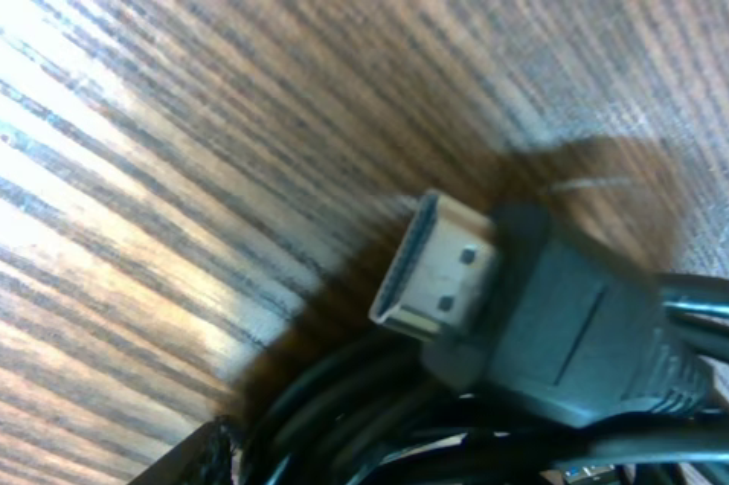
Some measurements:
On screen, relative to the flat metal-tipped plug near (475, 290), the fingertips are lower.
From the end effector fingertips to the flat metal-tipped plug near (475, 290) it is 5.0 centimetres.
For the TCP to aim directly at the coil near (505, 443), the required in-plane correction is 2.4 centimetres to the right and 1.6 centimetres up.
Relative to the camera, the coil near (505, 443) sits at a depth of 7.5 centimetres.
